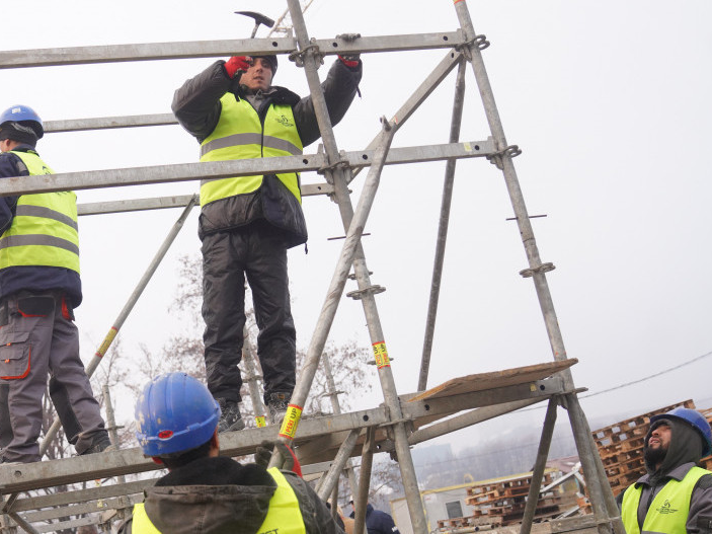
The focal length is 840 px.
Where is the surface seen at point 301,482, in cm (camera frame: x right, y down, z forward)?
(-16, 63, 246)

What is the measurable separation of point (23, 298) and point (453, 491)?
3381 centimetres

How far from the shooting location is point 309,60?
460cm

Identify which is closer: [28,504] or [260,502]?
[260,502]

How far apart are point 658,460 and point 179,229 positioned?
3982 millimetres

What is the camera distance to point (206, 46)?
4.35m

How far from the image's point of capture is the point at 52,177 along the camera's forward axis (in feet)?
13.2

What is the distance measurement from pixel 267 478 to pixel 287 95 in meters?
3.31

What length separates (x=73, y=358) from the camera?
15.8 feet

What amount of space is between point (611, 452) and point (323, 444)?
963cm

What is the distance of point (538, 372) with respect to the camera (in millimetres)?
4226

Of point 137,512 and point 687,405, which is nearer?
point 137,512

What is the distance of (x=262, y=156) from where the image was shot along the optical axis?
495 centimetres

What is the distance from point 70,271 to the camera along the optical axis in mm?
4913

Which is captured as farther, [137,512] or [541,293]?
[541,293]

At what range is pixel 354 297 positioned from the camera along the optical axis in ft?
14.3

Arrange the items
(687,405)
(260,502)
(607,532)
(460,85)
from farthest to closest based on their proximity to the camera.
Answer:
(687,405)
(460,85)
(607,532)
(260,502)

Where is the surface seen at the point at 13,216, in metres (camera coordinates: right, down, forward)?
(-1.95, -0.29, 4.75)

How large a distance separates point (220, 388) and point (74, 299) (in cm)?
115

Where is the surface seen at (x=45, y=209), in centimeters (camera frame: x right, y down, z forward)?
(-182, -34, 491)

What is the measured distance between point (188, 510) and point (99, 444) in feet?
8.41

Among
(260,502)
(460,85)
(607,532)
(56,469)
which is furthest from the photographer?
(460,85)

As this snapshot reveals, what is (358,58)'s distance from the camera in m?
5.00
